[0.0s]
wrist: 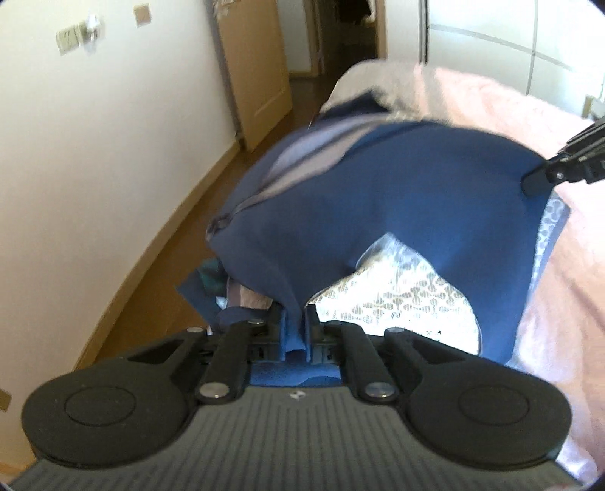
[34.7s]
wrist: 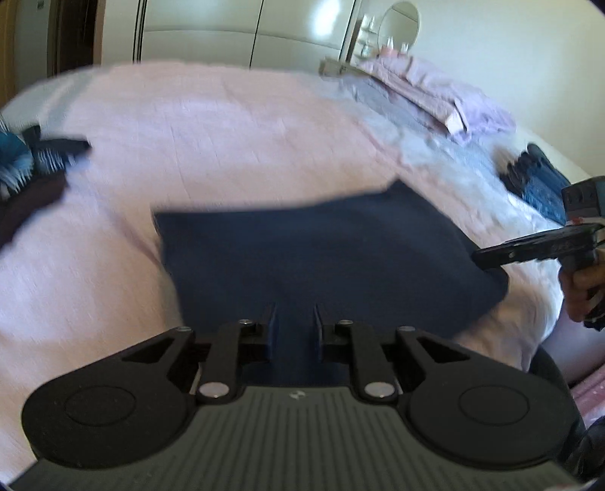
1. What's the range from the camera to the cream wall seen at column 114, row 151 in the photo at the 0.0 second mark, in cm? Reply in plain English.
The distance between the lens and the cream wall seen at column 114, row 151 in the photo at the 0.0 second mark is 91.9 cm.
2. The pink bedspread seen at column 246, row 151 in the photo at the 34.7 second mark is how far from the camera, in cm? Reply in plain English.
The pink bedspread seen at column 246, row 151 in the photo at the 34.7 second mark lies at roughly 47.9 cm from the camera.
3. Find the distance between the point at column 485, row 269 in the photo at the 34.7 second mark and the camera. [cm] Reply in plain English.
The camera depth at the point at column 485, row 269 in the photo at the 34.7 second mark is 27.6 cm.
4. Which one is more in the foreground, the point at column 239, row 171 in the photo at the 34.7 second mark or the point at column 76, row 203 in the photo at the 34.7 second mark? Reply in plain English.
Out of the point at column 239, row 171 in the photo at the 34.7 second mark and the point at column 76, row 203 in the photo at the 34.7 second mark, closest to the camera is the point at column 76, row 203 in the photo at the 34.7 second mark.
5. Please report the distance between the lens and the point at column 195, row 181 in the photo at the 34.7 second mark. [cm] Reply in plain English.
The estimated depth of the point at column 195, row 181 in the photo at the 34.7 second mark from the camera is 37.3 cm.
